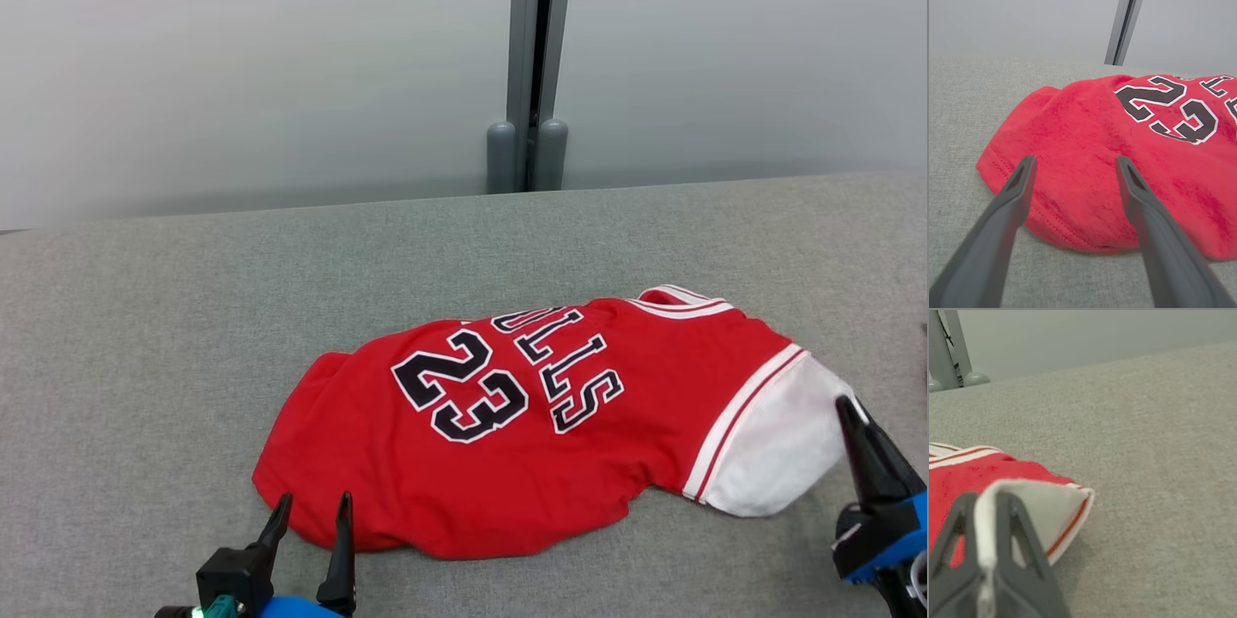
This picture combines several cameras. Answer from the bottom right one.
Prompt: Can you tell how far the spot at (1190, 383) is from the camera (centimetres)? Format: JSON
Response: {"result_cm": 34.2}

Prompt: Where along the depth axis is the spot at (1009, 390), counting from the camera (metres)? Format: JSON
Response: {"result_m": 0.373}

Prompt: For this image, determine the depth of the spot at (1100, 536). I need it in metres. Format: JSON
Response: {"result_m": 0.223}

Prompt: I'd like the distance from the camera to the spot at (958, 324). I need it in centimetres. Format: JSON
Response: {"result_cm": 64.1}

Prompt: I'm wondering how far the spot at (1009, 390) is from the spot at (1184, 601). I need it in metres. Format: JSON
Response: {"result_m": 0.233}

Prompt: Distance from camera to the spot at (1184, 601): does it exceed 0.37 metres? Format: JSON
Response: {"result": false}

